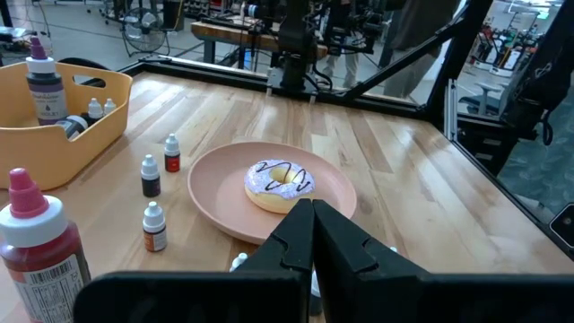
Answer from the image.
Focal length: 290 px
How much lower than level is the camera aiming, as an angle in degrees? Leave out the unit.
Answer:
30
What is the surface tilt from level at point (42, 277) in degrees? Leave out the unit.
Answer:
84
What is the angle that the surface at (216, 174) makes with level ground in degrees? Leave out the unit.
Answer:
31
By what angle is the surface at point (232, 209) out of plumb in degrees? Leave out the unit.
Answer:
88
